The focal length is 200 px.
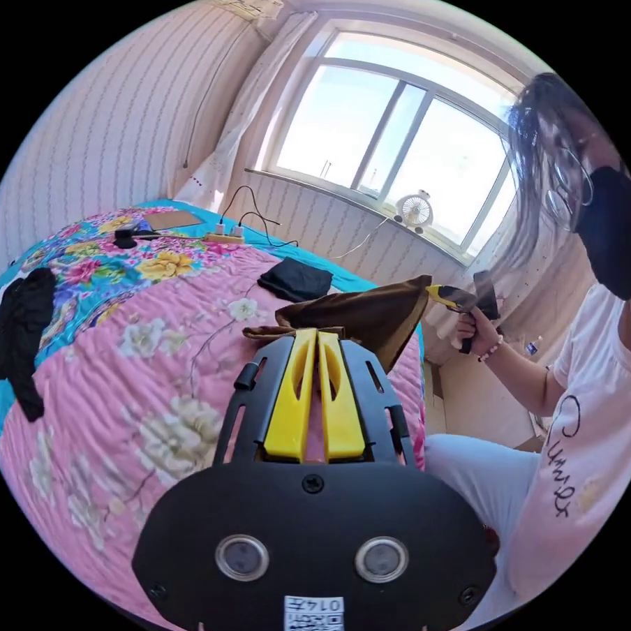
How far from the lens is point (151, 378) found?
285mm

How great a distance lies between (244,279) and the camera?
637mm

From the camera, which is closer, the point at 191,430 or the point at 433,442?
the point at 191,430

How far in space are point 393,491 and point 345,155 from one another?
6.016 ft

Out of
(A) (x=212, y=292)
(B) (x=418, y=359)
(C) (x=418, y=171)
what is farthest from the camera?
(C) (x=418, y=171)

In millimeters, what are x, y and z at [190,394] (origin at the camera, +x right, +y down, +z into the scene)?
(-234, 140, 303)

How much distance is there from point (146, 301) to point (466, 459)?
93.4 centimetres

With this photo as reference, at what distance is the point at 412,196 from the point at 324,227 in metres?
0.700

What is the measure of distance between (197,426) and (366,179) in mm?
1761

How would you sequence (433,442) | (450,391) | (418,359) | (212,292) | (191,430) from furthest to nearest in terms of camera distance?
(450,391)
(418,359)
(212,292)
(433,442)
(191,430)

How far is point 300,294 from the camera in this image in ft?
2.196

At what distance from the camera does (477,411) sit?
0.942 metres

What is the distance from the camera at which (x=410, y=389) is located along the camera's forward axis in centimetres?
50.4

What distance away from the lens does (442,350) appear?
1558mm

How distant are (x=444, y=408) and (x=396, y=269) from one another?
46.96 inches

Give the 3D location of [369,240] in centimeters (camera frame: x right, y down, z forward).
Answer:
(40.1, -56.7, 139.3)

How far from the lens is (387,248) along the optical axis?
137.0 centimetres

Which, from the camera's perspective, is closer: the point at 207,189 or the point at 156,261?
the point at 156,261

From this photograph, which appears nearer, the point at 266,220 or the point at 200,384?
the point at 200,384

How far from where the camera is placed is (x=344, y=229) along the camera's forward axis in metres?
1.418

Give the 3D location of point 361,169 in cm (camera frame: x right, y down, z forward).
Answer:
(34.7, -115.5, 128.9)

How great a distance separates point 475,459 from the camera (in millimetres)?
307

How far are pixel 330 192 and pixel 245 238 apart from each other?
801mm
